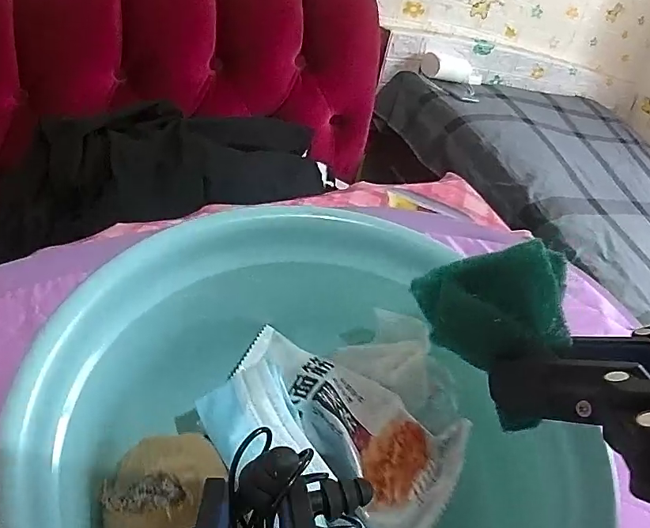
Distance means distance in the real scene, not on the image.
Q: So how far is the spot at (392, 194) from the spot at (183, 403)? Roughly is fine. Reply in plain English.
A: Straight-line distance, the spot at (392, 194) to the spot at (183, 403): 32 centimetres.
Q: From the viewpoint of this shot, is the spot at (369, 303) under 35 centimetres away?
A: Yes
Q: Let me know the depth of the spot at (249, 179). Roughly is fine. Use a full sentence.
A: Looking through the camera, the spot at (249, 179) is about 78 centimetres away.
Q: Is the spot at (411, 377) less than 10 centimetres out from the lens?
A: No
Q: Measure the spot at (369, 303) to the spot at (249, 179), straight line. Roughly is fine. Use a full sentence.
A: Going straight from the spot at (369, 303) to the spot at (249, 179) covers 55 centimetres.
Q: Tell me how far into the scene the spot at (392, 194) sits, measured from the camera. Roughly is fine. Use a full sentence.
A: The distance from the camera to the spot at (392, 194) is 50 centimetres.
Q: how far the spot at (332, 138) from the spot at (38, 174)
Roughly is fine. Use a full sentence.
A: The distance of the spot at (332, 138) from the spot at (38, 174) is about 63 centimetres.
